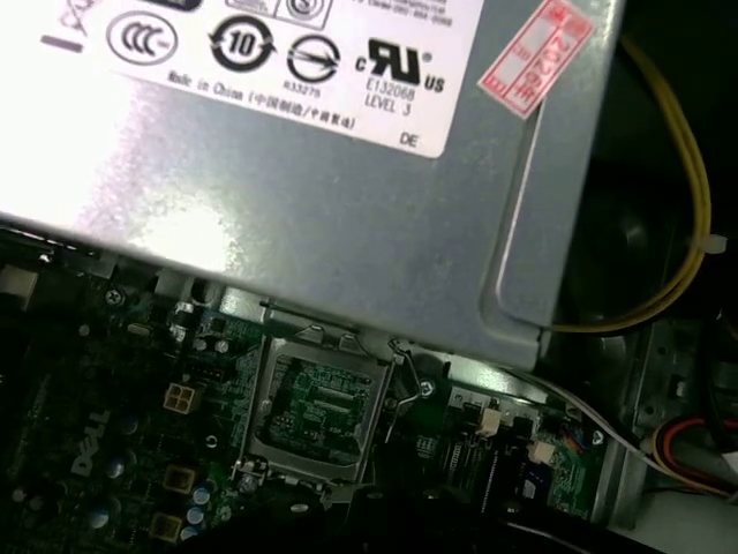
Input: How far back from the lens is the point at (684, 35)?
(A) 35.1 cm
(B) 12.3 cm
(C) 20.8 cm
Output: B
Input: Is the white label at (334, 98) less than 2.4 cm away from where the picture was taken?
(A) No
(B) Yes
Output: A
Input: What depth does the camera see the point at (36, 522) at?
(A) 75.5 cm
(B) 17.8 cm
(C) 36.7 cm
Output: B
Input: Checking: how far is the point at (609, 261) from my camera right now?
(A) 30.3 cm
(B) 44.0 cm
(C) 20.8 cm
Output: C
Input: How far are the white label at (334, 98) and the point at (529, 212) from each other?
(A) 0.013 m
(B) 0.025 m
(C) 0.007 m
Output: B
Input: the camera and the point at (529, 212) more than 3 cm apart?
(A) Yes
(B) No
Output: A
